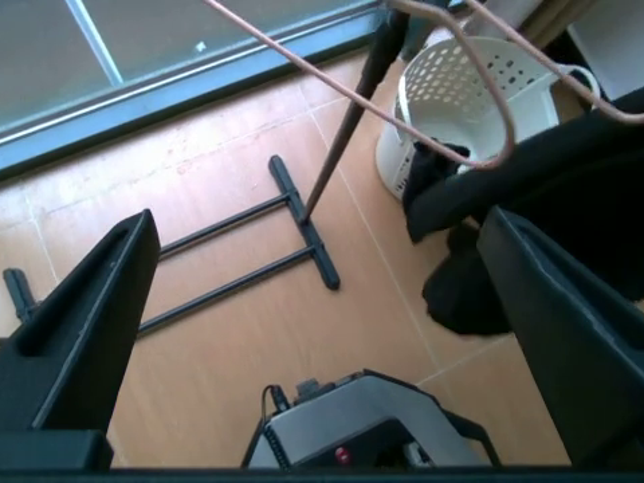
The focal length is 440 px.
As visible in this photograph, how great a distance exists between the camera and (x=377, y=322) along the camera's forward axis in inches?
47.99

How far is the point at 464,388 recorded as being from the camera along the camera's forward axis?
121.8 cm

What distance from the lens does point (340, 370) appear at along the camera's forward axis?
1174 mm

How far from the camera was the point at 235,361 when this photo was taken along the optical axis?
113.6 cm

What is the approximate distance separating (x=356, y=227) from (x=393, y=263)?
149 mm

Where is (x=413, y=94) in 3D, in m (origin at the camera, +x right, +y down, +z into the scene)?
(0.260, -0.420, 1.266)

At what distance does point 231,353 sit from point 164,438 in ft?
0.87

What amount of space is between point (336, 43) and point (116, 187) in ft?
2.58

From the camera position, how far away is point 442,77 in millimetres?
1221

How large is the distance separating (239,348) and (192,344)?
124 mm

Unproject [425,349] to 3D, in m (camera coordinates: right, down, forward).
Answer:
(0.284, 0.298, 1.223)

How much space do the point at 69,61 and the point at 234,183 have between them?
0.51m

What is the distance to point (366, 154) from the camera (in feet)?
4.37

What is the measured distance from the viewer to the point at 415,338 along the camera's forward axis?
48.24 inches

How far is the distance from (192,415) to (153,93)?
2.928 feet

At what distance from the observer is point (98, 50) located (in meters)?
1.02

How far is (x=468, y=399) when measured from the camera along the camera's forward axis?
121.2 cm

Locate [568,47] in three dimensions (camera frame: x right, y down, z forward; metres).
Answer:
(0.786, -0.622, 1.447)
